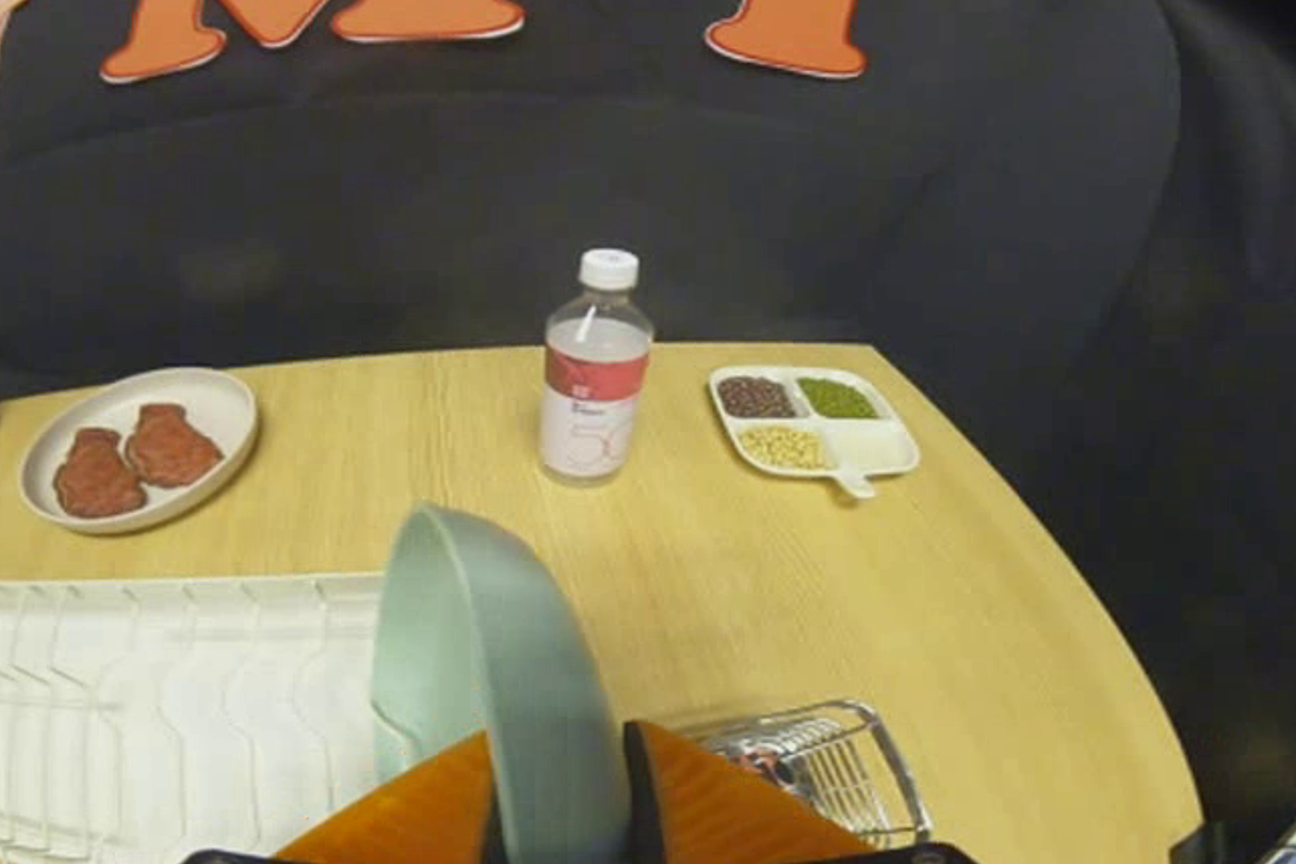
Counting pixel columns from the left edge, does the rack @ x=91, y=723 come after the middle column?
no
Which half of the frame is the better place to drop a tool that must not touch the part of the dish @ x=138, y=449, left or right?
right
